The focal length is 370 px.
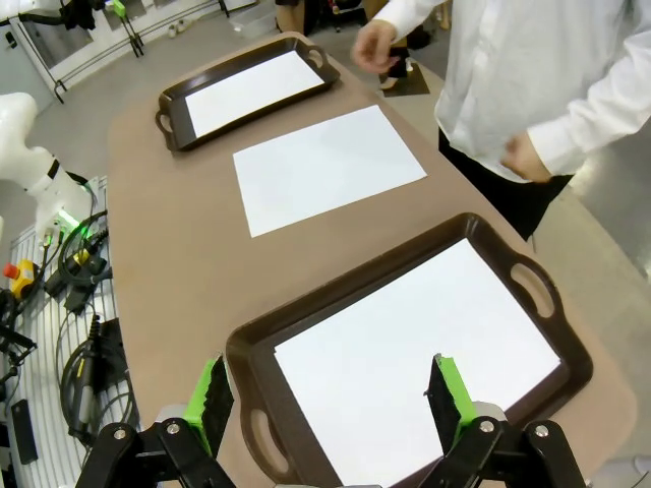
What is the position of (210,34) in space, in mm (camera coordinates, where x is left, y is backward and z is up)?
(1166, -3088, 2210)

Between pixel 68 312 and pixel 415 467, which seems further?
pixel 68 312

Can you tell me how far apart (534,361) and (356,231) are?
0.306 metres

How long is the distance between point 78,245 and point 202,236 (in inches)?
19.01

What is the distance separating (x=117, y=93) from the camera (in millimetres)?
2820

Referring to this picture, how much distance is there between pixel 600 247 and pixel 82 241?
1.894m

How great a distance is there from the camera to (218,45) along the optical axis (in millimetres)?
2879

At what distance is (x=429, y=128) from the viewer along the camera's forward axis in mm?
1795

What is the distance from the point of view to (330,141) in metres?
0.645

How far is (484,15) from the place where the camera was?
0.476 metres

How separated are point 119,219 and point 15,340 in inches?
14.22

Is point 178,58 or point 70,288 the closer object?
point 70,288

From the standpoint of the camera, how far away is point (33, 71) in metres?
2.924

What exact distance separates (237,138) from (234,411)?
51.1 cm

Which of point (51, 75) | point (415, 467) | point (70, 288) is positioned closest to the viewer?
point (415, 467)

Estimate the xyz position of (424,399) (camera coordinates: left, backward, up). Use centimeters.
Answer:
(-11.3, -39.2, -16.7)

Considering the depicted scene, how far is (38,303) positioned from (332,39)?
8.926 feet

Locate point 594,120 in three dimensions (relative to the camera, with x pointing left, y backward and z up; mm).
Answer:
(-373, -389, 187)

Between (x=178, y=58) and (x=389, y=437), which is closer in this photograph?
(x=389, y=437)

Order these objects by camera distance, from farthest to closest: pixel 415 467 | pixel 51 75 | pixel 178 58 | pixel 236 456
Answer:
1. pixel 51 75
2. pixel 178 58
3. pixel 236 456
4. pixel 415 467

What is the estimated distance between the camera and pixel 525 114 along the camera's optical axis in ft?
1.815

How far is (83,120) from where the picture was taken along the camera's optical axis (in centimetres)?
270.5

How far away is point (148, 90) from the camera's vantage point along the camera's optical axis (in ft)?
8.769
